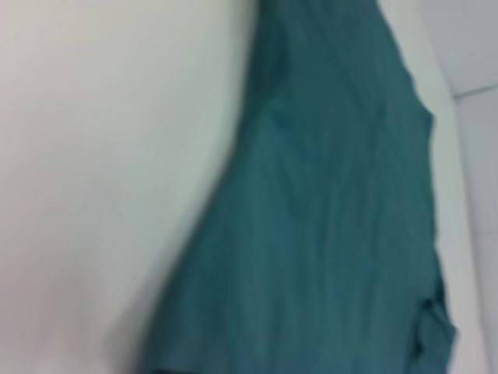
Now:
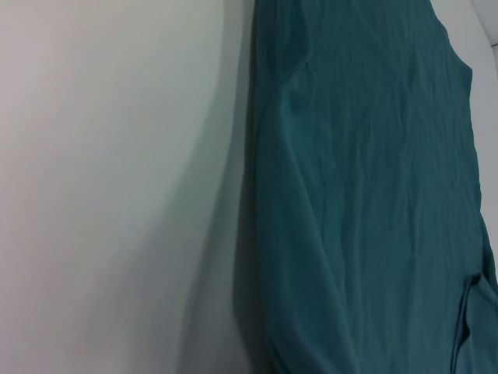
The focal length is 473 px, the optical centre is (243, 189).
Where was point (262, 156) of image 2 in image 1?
[247, 159]
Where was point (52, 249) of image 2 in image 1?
[74, 205]
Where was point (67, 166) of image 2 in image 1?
[90, 140]
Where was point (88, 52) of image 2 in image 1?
[112, 51]
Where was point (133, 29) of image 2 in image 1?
[148, 37]
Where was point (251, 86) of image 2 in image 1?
[241, 99]
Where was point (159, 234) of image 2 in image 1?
[159, 210]
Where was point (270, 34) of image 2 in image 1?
[260, 58]
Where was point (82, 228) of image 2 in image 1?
[98, 193]
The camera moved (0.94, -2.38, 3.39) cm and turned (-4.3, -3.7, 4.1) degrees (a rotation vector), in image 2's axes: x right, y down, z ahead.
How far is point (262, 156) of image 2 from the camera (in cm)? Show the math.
Same point in image 1: (247, 159)
Lens distortion: small
With the camera's turn undone = (247, 159) rotated by (4.3, 3.7, -4.1) degrees = (274, 122)
Parallax in y = 122 - 156 = -34 px
Pixels from centre = 122 - 189 = -67 px
Depth = (focal length * move down - pixels from centre * move ahead) / parallax = (473 * (-2.38) - (-67) * 3.39) / (-34) = (-1125.74 - (-227.13)) / (-34) = -898.61 / (-34) = 26.4 cm
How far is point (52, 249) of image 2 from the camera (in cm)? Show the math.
Same point in image 1: (74, 205)
Lens distortion: small
With the camera's turn undone = (74, 205) rotated by (4.3, 3.7, -4.1) degrees = (108, 180)
Parallax in y = 180 - 249 = -69 px
Pixels from centre = 180 - 189 = -9 px
Depth = (focal length * move down - pixels from centre * move ahead) / parallax = (473 * (-2.38) - (-9) * 3.39) / (-69) = (-1125.74 - (-30.51)) / (-69) = -1095.23 / (-69) = 15.9 cm
